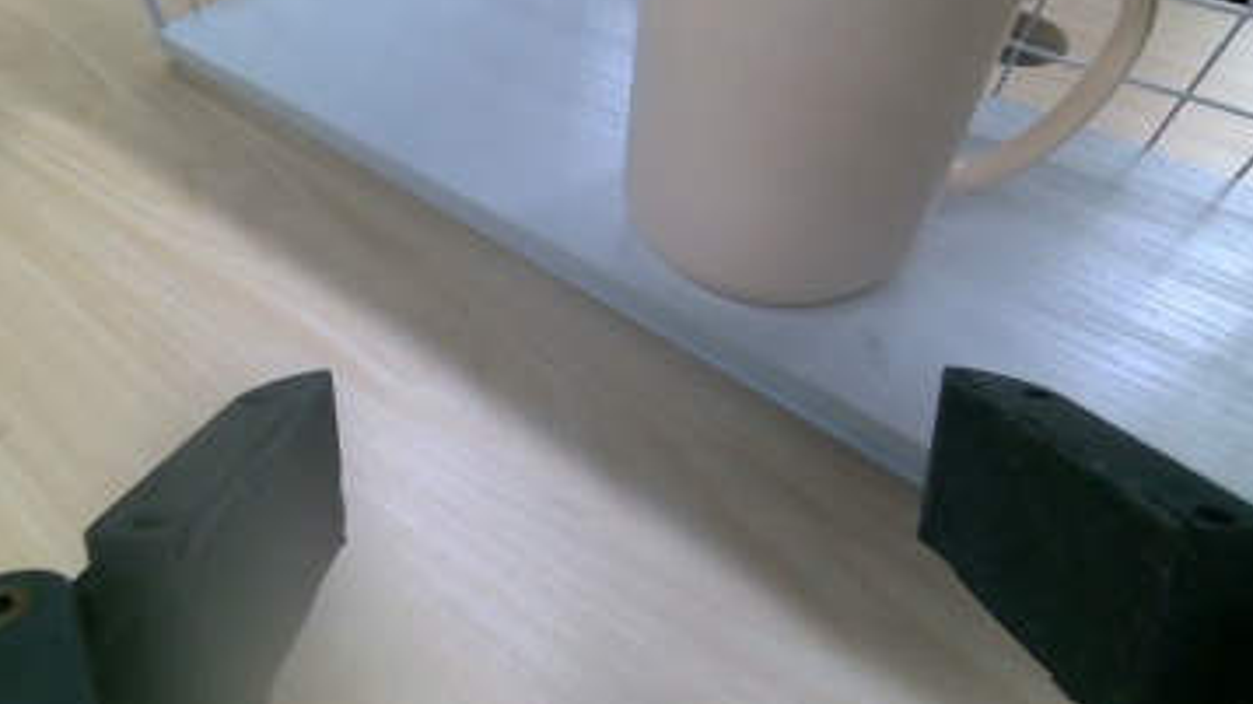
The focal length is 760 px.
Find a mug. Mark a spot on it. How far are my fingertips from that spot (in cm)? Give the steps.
Where the fingertips would meet: at (625, 408), depth ≈ 11.2 cm
Mug: at (803, 117), depth ≈ 15.9 cm
Forward = object depth − fingertip depth = 15.9 − 11.2 = 4.7 cm
Right of the fingertips ≈ 4.1 cm
Down from the fingertips ≈ -5.8 cm
Straight-line distance = √(forward² + right² + down²) = √(4.7² + 4.1² + (-5.8)²) = 8.5 cm
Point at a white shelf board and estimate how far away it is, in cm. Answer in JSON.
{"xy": [404, 64], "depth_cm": 28.5}
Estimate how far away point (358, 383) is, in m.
0.213
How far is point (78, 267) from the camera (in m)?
0.245
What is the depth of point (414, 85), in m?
0.276
